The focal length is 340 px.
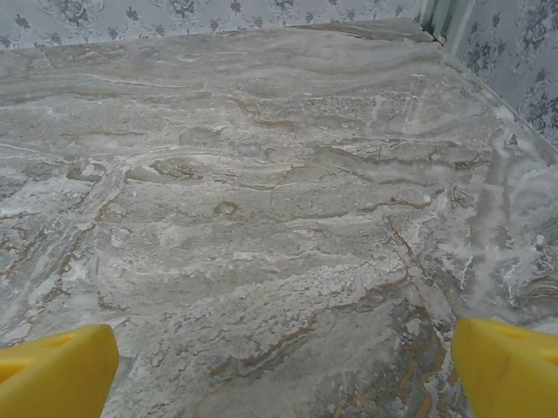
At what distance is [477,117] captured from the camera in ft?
0.88

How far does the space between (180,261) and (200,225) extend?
0.03 metres

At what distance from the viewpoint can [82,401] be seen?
8.0 cm

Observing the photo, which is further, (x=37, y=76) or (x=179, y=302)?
(x=37, y=76)

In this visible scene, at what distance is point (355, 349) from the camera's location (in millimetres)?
151

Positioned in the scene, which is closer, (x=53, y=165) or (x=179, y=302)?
(x=179, y=302)

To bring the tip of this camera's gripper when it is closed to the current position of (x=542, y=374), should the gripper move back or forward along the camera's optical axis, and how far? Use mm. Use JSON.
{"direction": "back", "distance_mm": 30}

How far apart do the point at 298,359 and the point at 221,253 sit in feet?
0.23

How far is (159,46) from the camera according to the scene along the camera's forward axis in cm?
35.7

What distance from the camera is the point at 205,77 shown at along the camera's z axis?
31.3 centimetres

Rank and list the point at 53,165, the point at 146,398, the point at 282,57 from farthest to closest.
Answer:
the point at 282,57 > the point at 53,165 > the point at 146,398

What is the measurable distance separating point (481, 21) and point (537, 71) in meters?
0.10

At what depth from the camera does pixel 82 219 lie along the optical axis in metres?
0.20

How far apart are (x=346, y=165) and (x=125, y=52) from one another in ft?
0.89

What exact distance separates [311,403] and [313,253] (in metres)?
0.07

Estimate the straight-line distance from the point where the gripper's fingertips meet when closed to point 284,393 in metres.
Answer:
0.06

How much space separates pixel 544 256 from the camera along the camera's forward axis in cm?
18.2

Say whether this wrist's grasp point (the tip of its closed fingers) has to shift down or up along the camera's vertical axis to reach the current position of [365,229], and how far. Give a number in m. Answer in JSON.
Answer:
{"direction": "up", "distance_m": 0.024}

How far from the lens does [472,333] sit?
3.37 inches

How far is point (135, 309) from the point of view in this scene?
16.5 centimetres

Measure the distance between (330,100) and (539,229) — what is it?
0.572 feet

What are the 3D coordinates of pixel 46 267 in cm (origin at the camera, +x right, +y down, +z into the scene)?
(-12.5, 3.1, 18.1)

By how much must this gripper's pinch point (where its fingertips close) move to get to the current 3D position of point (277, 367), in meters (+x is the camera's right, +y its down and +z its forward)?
(-0.002, 0.033, 0.053)

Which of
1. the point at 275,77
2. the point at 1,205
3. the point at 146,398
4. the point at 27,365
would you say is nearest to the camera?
the point at 27,365

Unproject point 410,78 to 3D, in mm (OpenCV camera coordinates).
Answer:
(118, -119, 307)

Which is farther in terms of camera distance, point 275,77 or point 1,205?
point 275,77

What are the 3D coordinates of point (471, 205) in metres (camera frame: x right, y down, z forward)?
(0.117, -0.002, 0.206)
